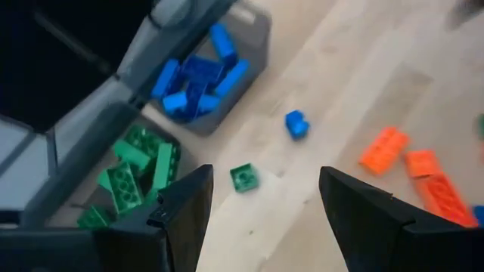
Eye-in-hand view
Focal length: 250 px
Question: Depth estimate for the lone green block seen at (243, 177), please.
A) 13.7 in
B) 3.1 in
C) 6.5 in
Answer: A)

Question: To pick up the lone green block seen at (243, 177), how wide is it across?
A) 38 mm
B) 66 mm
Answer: A)

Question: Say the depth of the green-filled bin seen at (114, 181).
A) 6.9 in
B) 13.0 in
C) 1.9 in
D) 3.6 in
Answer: B)

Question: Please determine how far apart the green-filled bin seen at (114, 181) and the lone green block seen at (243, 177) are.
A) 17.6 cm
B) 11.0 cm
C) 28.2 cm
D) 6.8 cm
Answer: A)

